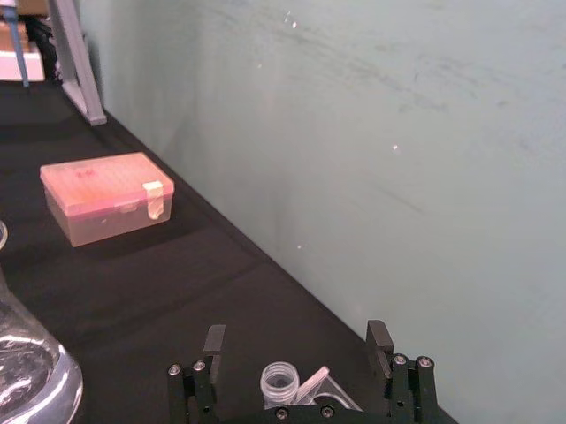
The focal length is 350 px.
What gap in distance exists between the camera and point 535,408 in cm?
61.4

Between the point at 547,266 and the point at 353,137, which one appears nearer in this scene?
the point at 547,266

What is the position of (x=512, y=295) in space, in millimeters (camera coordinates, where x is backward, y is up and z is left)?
(-586, -141, -392)

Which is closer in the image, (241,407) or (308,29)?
(241,407)

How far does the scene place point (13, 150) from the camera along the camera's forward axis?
482mm

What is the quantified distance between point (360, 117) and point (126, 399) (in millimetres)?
611

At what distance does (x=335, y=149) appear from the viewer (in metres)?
0.756

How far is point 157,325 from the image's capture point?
313 millimetres

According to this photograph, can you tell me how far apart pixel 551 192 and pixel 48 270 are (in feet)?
2.144

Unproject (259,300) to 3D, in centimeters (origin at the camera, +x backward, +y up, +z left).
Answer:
(-36.2, -9.2, 2.3)

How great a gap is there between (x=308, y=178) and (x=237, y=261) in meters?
0.469

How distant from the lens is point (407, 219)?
26.91 inches

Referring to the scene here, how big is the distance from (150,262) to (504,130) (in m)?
0.537

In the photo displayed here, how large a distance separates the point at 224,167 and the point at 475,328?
762 millimetres

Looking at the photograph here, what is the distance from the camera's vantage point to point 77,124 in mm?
579

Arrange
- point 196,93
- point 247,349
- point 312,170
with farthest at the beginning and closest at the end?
1. point 196,93
2. point 312,170
3. point 247,349

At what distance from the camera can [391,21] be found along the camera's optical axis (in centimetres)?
60.1

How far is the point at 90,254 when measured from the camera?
0.361 meters

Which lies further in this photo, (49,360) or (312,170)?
(312,170)

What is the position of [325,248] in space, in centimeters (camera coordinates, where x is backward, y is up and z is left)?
(-86.0, -8.8, -10.9)

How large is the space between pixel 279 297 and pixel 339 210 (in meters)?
0.455

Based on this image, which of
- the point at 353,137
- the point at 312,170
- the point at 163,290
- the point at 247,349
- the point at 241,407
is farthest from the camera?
the point at 312,170

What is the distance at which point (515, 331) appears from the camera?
1.971 ft
